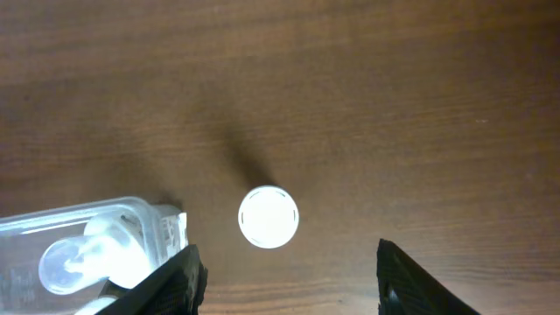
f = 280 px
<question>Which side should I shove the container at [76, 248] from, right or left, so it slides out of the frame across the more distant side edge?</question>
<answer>left</answer>
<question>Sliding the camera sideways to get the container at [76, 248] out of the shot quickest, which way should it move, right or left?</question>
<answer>right</answer>
